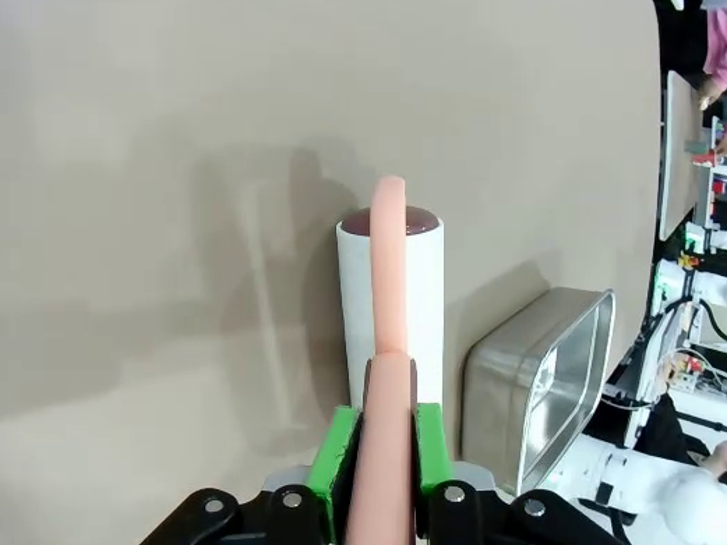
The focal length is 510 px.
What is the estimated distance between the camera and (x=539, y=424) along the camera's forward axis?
409 mm

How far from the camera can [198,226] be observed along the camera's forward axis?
17.0 centimetres

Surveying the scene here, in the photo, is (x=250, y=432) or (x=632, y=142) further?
(x=632, y=142)

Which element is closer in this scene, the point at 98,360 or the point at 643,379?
the point at 98,360

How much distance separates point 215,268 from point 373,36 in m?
0.126

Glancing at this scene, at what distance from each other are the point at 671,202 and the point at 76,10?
1.847 metres

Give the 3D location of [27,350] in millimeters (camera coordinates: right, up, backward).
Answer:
(-102, -22, -129)

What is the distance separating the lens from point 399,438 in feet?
0.416

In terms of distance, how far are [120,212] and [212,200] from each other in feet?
0.115

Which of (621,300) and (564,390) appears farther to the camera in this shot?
(621,300)

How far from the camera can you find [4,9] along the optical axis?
0.104 m

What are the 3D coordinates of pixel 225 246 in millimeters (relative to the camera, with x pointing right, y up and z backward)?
(-50, 10, -180)

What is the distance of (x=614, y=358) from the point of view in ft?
2.282

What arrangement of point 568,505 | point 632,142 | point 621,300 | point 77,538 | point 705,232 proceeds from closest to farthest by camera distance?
point 568,505 < point 77,538 < point 632,142 < point 621,300 < point 705,232

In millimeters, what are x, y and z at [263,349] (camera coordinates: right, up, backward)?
(-41, -31, -201)

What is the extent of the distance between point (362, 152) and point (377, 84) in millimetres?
34

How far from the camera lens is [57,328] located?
0.136 metres

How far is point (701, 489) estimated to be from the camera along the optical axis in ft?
2.038

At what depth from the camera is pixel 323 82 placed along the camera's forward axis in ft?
0.655

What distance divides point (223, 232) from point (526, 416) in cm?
21.1

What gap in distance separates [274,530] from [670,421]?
2.166 m

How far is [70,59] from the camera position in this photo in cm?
12.4

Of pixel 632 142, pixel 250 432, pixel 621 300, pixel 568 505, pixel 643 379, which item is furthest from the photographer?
pixel 643 379
